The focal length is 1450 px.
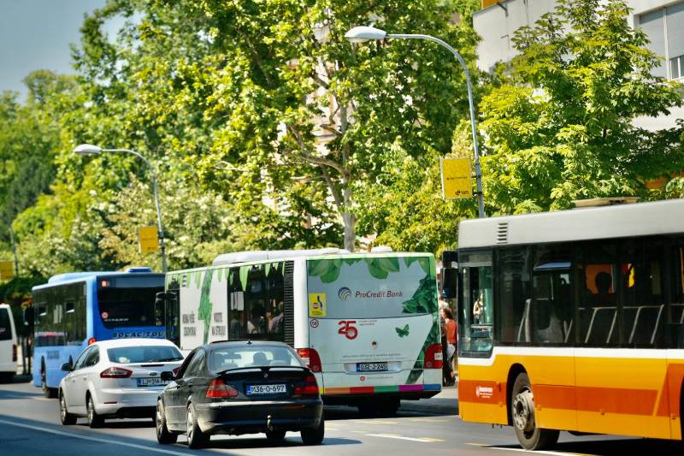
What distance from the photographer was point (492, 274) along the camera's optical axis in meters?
18.2

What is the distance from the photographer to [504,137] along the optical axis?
30281 mm

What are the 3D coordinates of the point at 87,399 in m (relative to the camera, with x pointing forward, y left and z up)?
(25.88, 4.53, -3.04)

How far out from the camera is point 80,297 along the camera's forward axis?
37.8 m

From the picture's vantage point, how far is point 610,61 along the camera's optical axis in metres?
29.6

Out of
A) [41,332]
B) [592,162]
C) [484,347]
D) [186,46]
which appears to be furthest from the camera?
[186,46]

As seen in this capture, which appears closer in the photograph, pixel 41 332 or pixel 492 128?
pixel 492 128

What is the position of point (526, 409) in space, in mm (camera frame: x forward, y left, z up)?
(17375, -2202, -2167)

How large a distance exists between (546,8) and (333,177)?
12411mm

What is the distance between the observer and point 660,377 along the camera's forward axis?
47.1 ft

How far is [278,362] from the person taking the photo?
19312 mm

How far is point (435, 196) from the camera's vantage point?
38.0 meters

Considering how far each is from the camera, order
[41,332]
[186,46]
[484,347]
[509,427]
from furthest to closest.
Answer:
1. [186,46]
2. [41,332]
3. [509,427]
4. [484,347]

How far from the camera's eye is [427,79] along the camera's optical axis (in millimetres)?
44500

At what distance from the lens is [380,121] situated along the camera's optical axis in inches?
1736

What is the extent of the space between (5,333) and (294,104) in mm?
14207

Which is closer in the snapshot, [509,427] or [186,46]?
[509,427]

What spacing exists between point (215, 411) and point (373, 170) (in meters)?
26.7

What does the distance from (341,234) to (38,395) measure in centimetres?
1287

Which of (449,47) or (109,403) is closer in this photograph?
(109,403)

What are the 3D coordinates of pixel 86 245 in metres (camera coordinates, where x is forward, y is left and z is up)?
(76.56, 13.44, -0.90)

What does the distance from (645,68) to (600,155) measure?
195 centimetres

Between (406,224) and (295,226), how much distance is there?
10.5m
